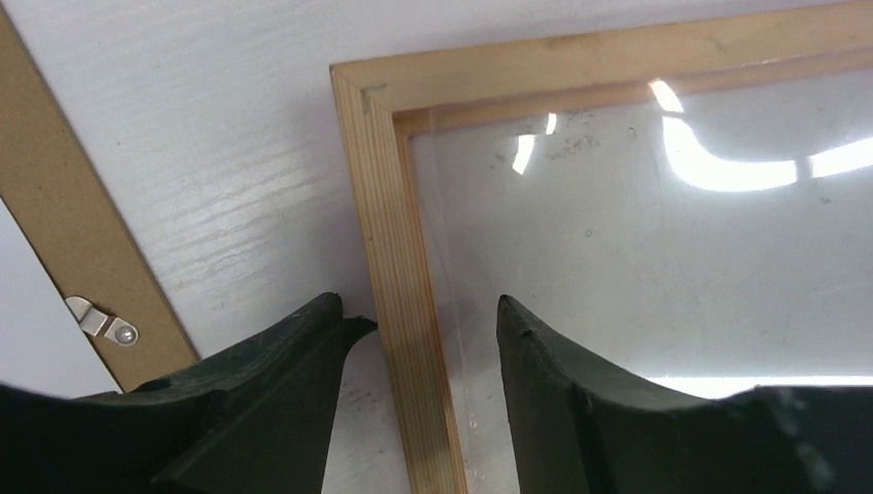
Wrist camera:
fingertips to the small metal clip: 3.9 inches
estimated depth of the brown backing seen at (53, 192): 5.1 inches
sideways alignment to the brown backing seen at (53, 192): 4.2 inches left
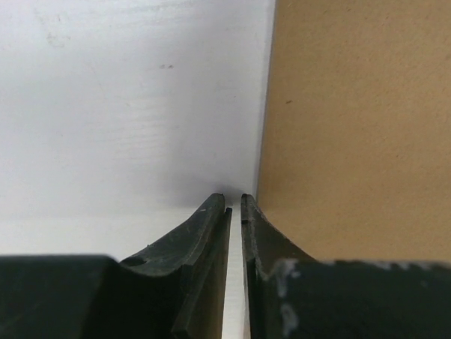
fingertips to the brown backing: 3.2 inches
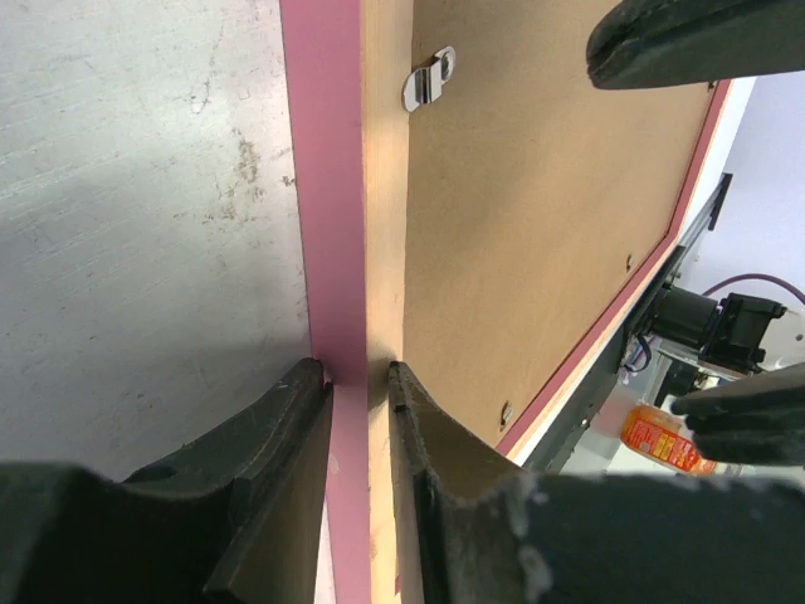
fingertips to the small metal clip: 3.0 inches
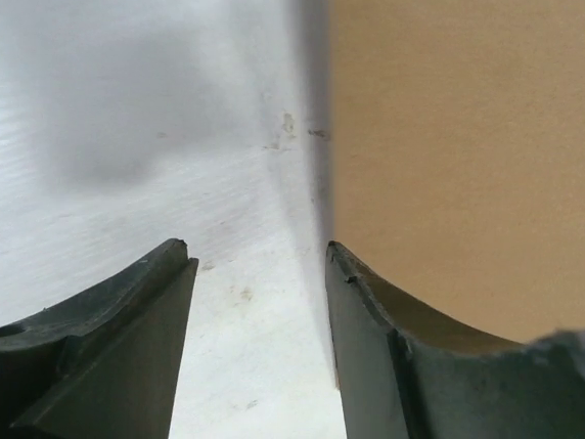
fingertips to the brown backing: 5.8 inches
